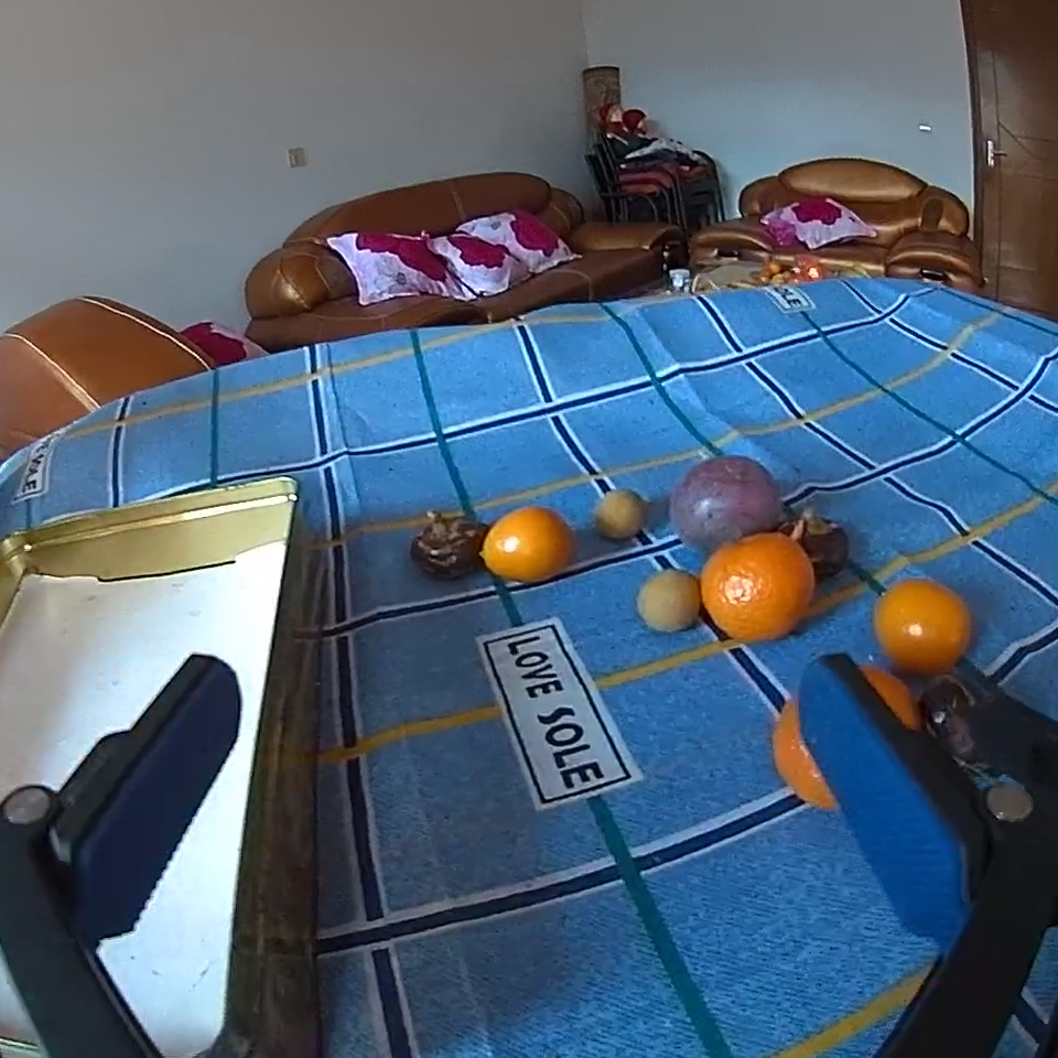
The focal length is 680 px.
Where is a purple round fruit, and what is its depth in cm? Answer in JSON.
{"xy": [729, 497], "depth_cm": 29.0}
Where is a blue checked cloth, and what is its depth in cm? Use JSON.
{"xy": [679, 956], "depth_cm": 14.7}
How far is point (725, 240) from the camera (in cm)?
323.4
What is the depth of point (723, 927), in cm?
15.2
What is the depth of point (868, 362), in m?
0.467
